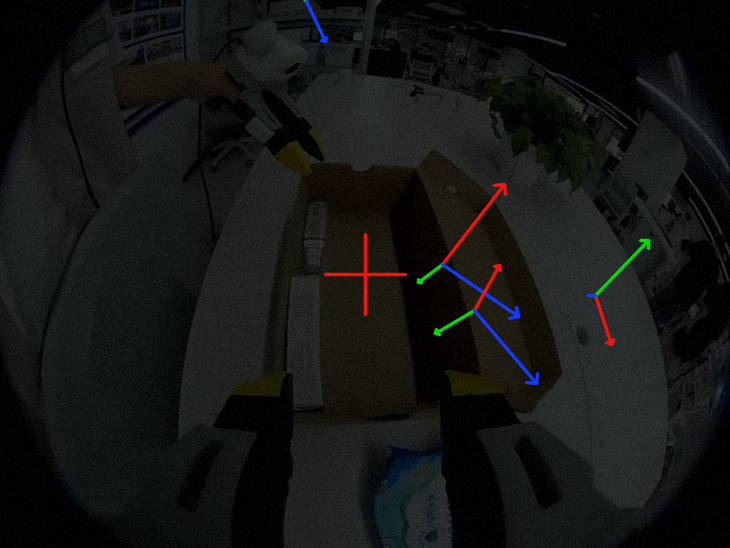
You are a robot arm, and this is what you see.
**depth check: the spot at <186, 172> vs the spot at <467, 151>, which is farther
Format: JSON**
{"estimate": "spot at <186, 172>"}

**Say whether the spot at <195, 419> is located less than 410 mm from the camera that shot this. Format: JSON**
{"estimate": true}

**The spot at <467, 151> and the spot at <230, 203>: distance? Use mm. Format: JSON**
{"estimate_mm": 1517}

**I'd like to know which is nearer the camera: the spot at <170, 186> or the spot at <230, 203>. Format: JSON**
{"estimate": "spot at <170, 186>"}

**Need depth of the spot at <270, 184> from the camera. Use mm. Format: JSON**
{"estimate_mm": 396}

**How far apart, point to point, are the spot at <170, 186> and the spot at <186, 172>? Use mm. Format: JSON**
{"estimate_mm": 1980}

